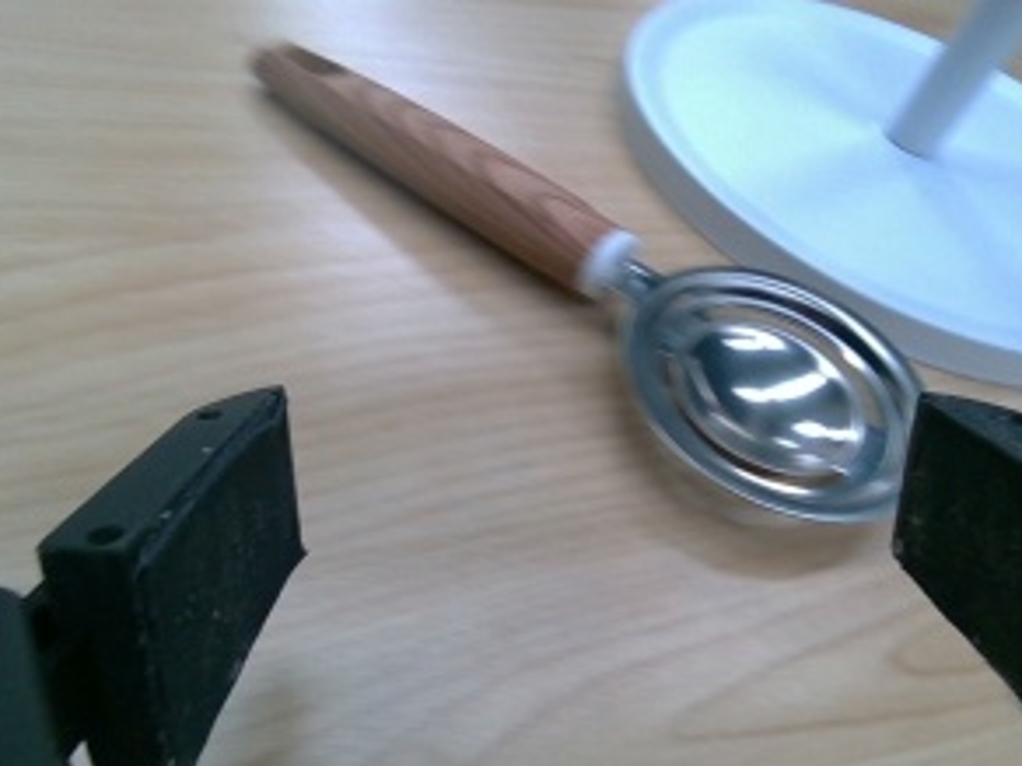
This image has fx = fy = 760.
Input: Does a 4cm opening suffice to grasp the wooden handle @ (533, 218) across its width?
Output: yes
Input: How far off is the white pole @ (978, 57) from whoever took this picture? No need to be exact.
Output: approximately 24cm
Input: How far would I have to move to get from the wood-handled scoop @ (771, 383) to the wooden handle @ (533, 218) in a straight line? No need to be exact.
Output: approximately 7cm
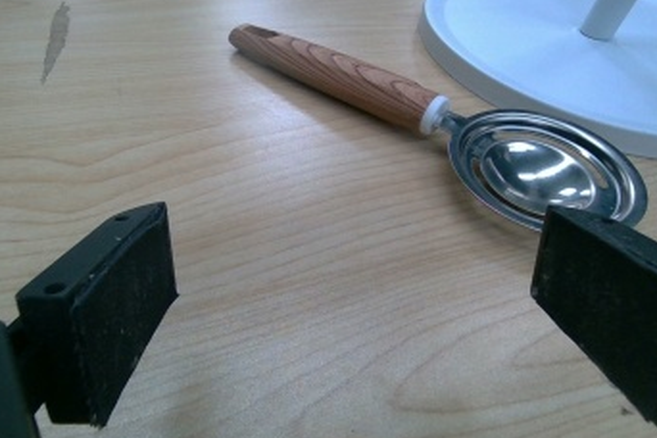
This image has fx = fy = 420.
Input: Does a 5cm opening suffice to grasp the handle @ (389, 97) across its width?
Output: yes
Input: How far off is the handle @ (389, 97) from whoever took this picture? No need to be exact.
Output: approximately 18cm
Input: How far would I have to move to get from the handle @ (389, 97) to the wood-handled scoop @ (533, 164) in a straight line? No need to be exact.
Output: approximately 6cm
